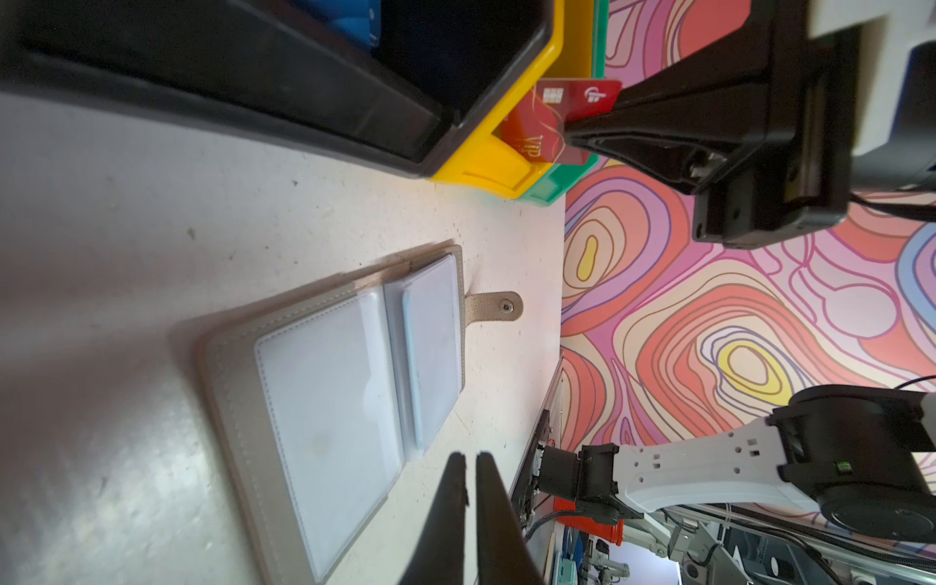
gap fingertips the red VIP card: 0.158 m
